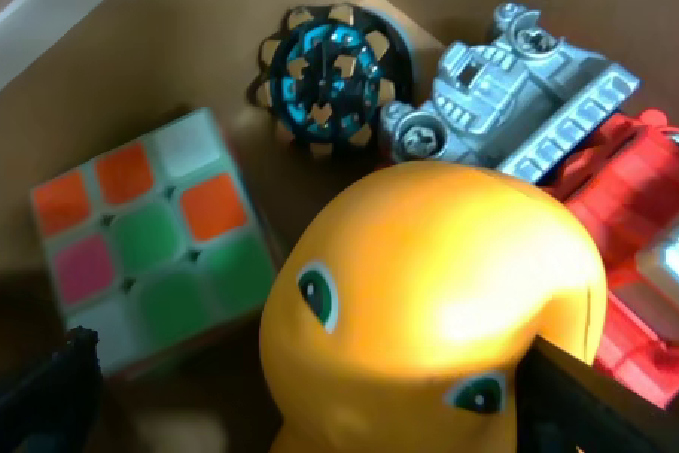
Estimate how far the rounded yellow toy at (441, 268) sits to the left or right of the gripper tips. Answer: About 2.5 cm right, I think.
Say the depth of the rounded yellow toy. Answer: Around 7.8 cm.
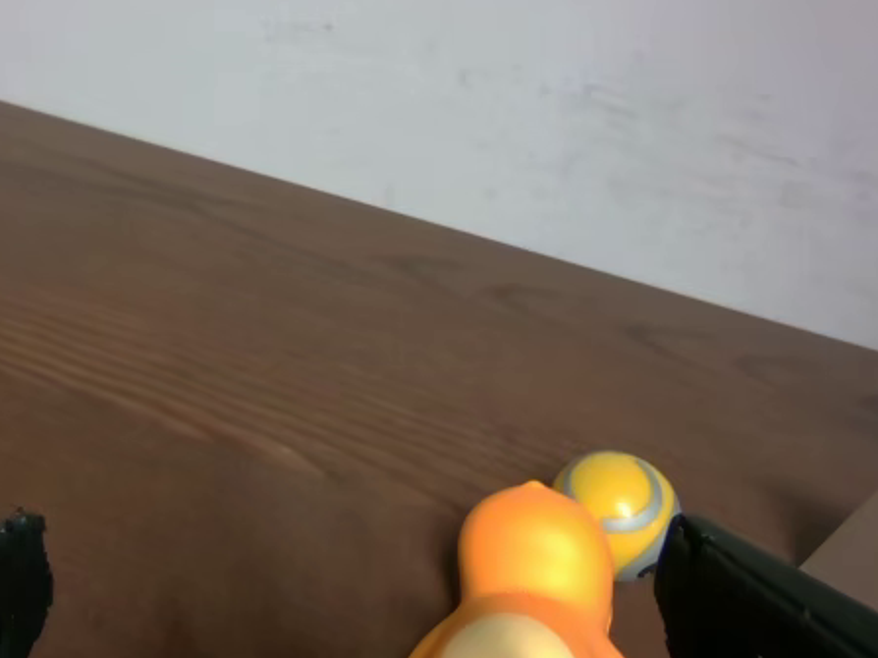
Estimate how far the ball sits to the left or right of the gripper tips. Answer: About 12.1 cm right, I think.
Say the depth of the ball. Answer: Around 28.1 cm.
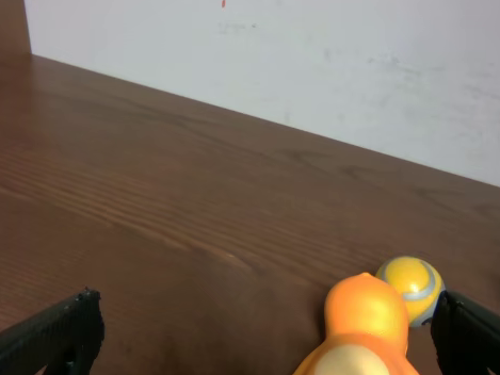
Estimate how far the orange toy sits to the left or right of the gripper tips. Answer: About 5.8 cm right, I think.
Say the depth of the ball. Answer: Around 28.3 cm.
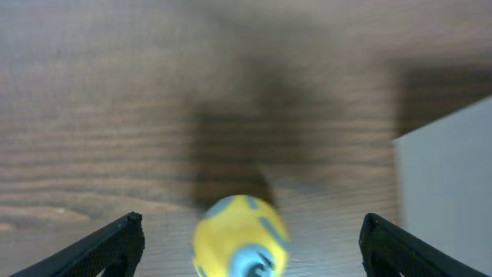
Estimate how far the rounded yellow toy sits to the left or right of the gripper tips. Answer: About 0.2 cm left, I think.
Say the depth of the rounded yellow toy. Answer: Around 12.2 cm.
